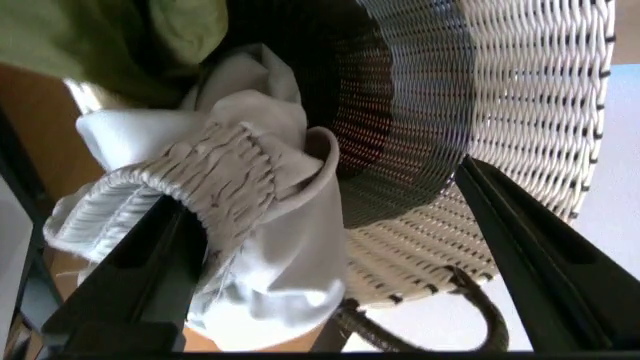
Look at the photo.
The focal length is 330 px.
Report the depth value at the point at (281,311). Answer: About 17.7 centimeters
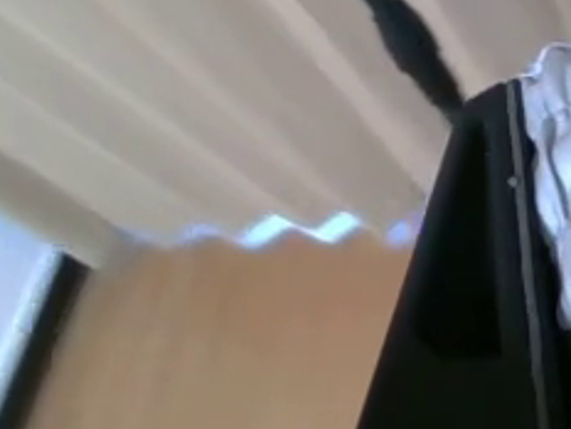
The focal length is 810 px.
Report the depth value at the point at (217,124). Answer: About 132.2 centimeters
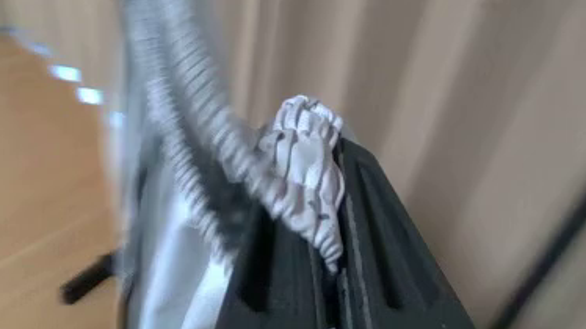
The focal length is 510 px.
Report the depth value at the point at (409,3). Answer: About 76.8 centimeters
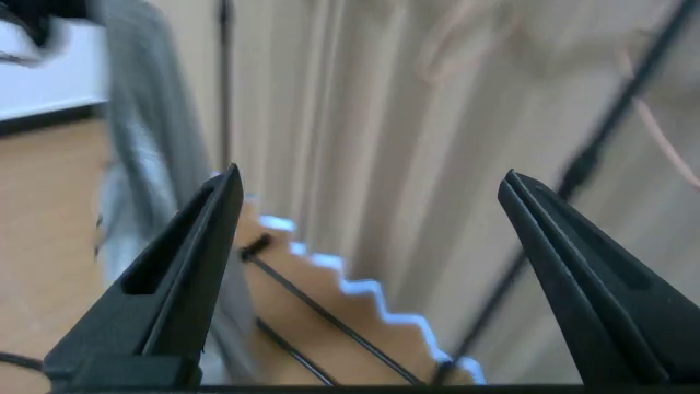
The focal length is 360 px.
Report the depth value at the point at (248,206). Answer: About 142.2 centimeters
